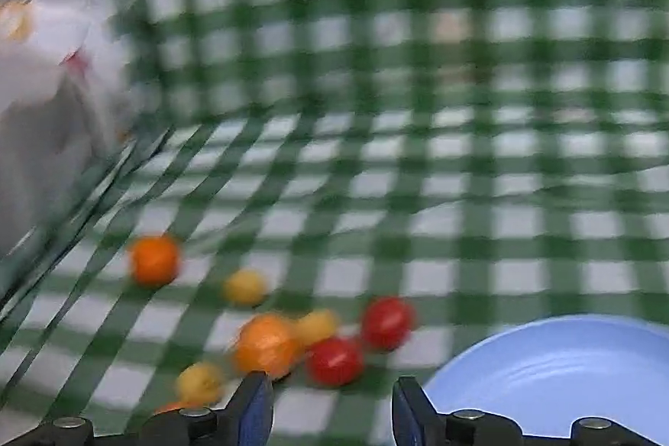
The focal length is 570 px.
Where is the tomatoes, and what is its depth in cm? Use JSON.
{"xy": [334, 361], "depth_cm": 34.4}
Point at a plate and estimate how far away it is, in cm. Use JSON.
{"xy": [605, 392], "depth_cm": 30.9}
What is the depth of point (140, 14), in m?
0.59
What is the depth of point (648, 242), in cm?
40.6
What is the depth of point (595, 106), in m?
0.57
